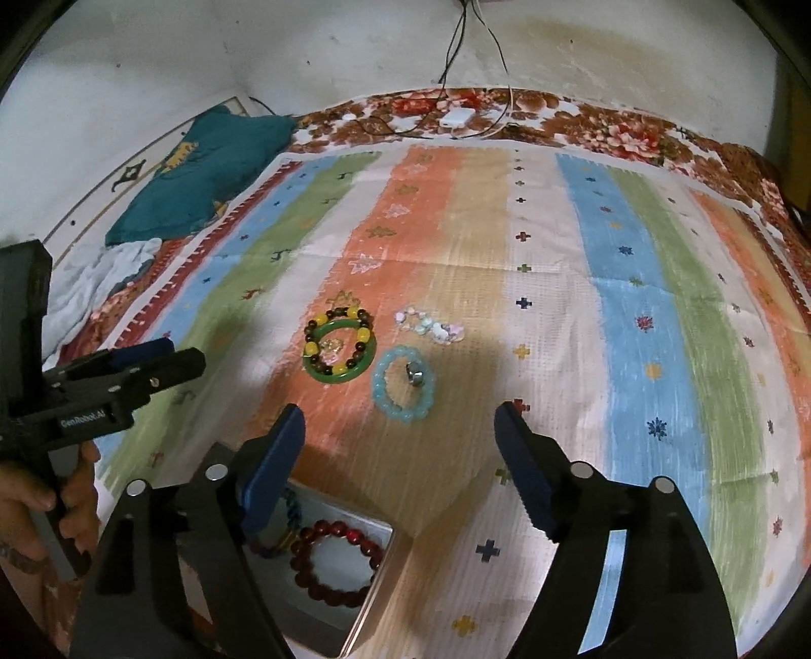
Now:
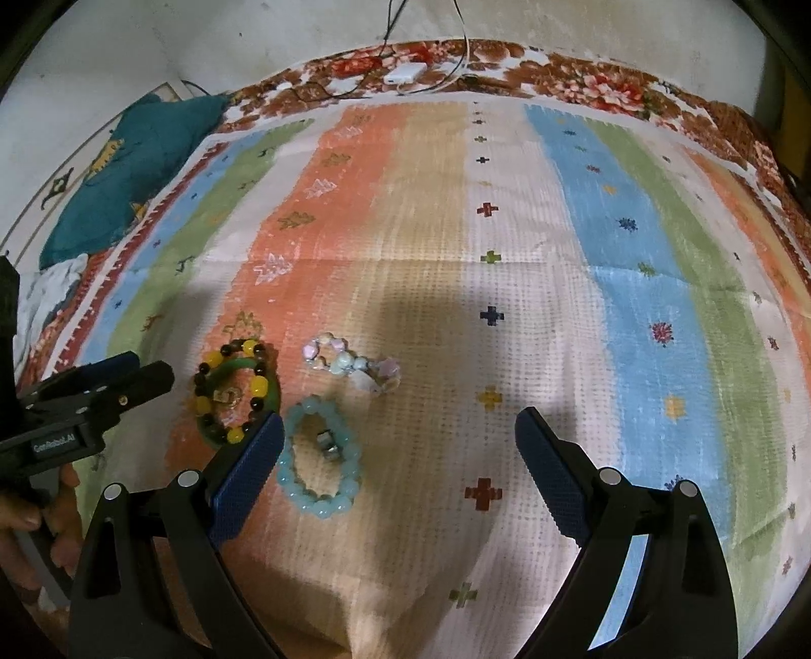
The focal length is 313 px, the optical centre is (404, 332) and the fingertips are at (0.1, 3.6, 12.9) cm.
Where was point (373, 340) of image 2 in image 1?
[444, 313]
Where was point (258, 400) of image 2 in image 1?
[362, 344]
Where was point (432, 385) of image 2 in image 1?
[484, 341]
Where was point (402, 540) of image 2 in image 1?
[462, 436]
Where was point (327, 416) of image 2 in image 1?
[411, 358]
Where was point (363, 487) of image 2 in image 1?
[436, 401]
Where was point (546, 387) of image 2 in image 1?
[558, 346]
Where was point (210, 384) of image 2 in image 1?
[317, 335]
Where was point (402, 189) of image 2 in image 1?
[461, 218]
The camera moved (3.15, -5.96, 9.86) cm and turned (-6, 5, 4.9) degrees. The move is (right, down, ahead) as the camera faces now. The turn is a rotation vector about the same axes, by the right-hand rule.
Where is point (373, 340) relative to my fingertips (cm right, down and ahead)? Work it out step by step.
Match in image 1: (444, 313)
Lens distortion: small
Without the rotation = (444, 313) rotated by (6, -5, -4.9) degrees = (414, 278)
Parallax in y = 278 − 340 = -62 px
Pixels from centre = 278 − 332 = -54 px
Depth = (focal length × move down − pixels from centre × move ahead) ÷ parallax = (313 × (-5.96) − (-54) × 9.86) ÷ (-62) = (-1865.48 − (-532.44)) ÷ (-62) = -1333.04 ÷ (-62) = 21.5 cm
Right of the camera = (x − centre x) × depth ÷ focal length = (373 − 404) × 21.5 ÷ 313 = -2.1 cm
Down from the camera = (y − centre y) × depth ÷ focal length = (340 − 332) × 21.5 ÷ 313 = 0.5 cm
Offset = (right, down, depth) − fingertips = (-2.1, 0.5, 21.5) − (0.1, 3.6, 12.9) = (-2.2, -3.1, 8.6) cm
Between the fingers? no
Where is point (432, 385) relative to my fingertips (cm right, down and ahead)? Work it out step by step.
Match in image 1: (484, 341)
Lens distortion: small
Without the rotation = (484, 341) rotated by (6, -5, -4.9) degrees = (455, 303)
Parallax in y = 303 − 385 = -82 px
Pixels from centre = 303 − 332 = -29 px
Depth = (focal length × move down − pixels from centre × move ahead) ÷ parallax = (313 × (-5.96) − (-29) × 9.86) ÷ (-82) = (-1865.48 − (-285.94)) ÷ (-82) = -1579.54 ÷ (-82) = 19.3 cm
Right of the camera = (x − centre x) × depth ÷ focal length = (432 − 404) × 19.3 ÷ 313 = 1.7 cm
Down from the camera = (y − centre y) × depth ÷ focal length = (385 − 332) × 19.3 ÷ 313 = 3.3 cm
Offset = (right, down, depth) − fingertips = (1.7, 3.3, 19.3) − (0.1, 3.6, 12.9) = (1.6, -0.3, 6.4) cm
Between the fingers? no
